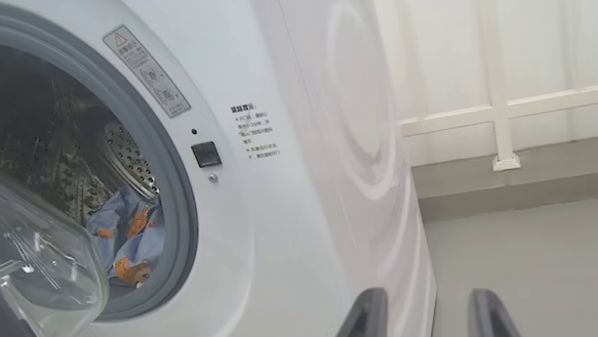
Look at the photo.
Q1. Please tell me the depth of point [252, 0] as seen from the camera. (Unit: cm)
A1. approx. 40.2 cm

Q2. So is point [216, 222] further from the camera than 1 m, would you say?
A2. no

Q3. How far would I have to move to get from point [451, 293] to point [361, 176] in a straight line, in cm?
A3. approx. 49.1 cm

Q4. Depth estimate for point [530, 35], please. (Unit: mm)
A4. approx. 1213 mm

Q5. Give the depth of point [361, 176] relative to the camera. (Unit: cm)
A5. approx. 56.9 cm

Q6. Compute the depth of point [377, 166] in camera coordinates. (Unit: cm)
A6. approx. 64.4 cm

